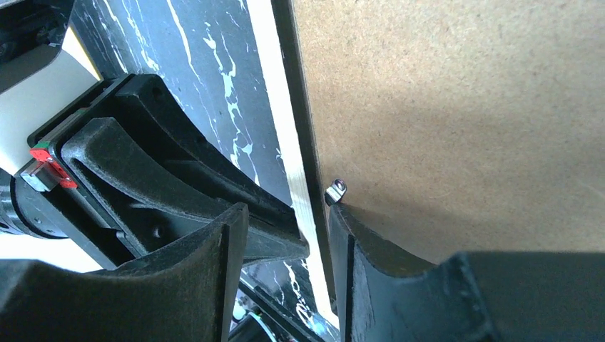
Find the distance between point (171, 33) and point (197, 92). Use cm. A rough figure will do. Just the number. 4
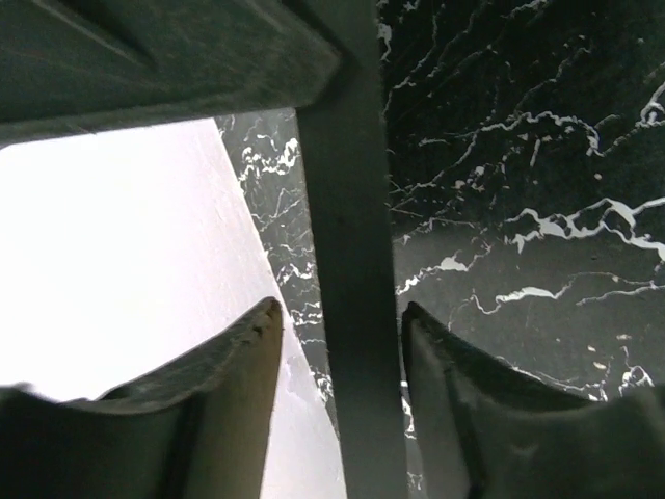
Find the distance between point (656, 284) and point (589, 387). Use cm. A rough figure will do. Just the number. 9
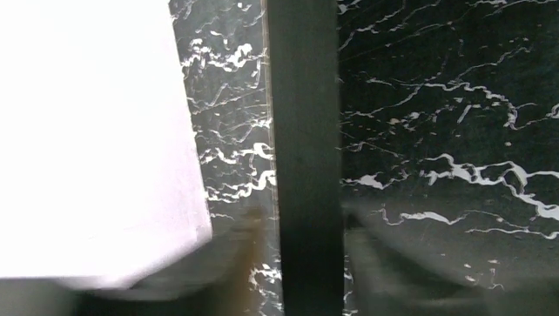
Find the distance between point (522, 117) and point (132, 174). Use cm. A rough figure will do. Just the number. 52
